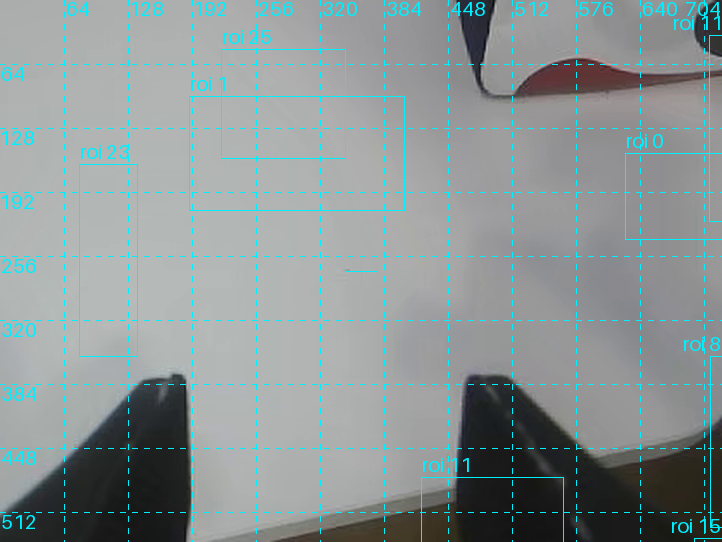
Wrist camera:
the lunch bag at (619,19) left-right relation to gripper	right
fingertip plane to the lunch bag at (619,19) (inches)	11.0
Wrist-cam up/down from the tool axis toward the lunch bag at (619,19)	up
